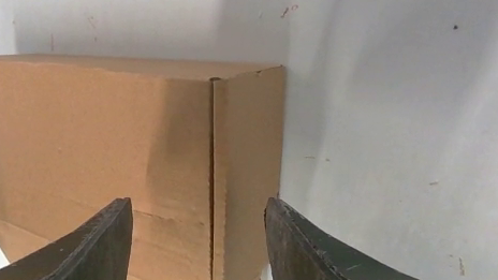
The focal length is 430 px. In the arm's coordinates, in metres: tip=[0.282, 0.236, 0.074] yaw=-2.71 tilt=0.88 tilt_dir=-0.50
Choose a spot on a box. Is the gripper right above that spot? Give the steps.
Box: pixel (111, 178)
Going straight down, the gripper lands at: (213, 189)
Gap right in the picture ≈ -0.055 m
Gap up in the picture ≈ -0.005 m (as if seen from straight overhead; perspective puts the point's pixel above the landing spot)
Picture right, in the arm's axes = (cos(yaw), sin(yaw)) = (cos(-2.71), sin(-2.71)) = (-0.908, -0.418)
Picture up, in the arm's axes = (-sin(yaw), cos(yaw)) = (0.418, -0.908)
Move = gap right × picture right + gap up × picture up = -0.055 × (-0.908, -0.418) + (-0.005) × (0.418, -0.908) = (0.048, 0.028) m
New position = tip + move = (0.282, 0.236) + (0.048, 0.028) = (0.330, 0.264) m
Length of the move = √(0.048² + 0.028²) = 0.056 m
Lined up (within 0.02 m)? 0.056 ≥ 0.02, so no
